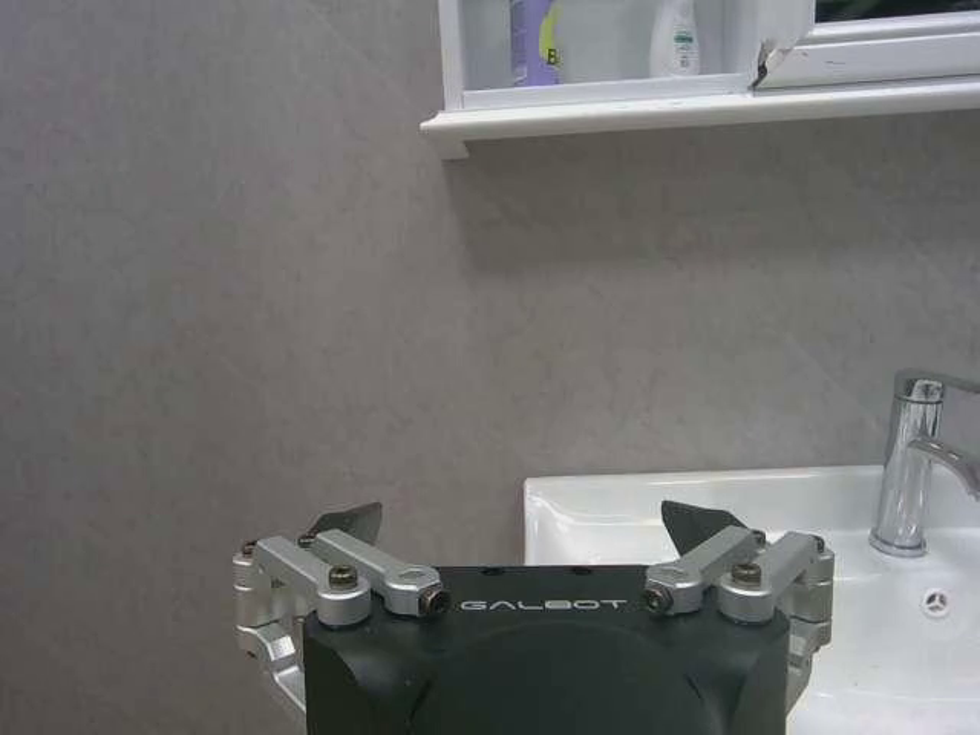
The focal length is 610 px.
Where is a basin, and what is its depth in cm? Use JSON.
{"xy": [896, 672], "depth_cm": 58.0}
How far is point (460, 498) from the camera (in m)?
0.726
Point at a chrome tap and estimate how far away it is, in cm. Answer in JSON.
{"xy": [913, 450], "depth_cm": 59.7}
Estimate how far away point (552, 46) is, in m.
0.555
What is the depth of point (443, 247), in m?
0.674
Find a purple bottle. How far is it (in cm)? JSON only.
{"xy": [536, 60], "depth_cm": 55.2}
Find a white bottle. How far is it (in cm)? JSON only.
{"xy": [676, 52], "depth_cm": 55.5}
